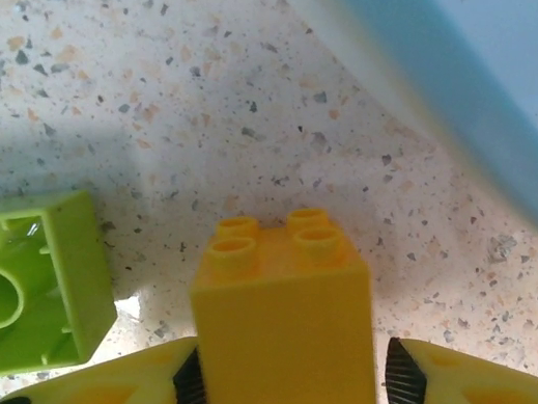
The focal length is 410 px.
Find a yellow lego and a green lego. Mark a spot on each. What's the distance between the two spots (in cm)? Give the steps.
Yellow lego: at (285, 346), depth ≈ 7.8 cm
Green lego: at (25, 289), depth ≈ 7.5 cm
Gap in the image plane ≈ 5.0 cm
Depth gap = 7.8 − 7.5 = 0.3 cm
Distance = √(gap in the image plane² + depth gap²) = √(5.0² + 0.3²) = 5.0 cm
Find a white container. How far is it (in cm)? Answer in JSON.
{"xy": [502, 106], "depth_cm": 9.4}
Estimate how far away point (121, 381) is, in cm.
6.9
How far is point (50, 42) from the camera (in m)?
0.085
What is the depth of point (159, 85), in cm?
8.9
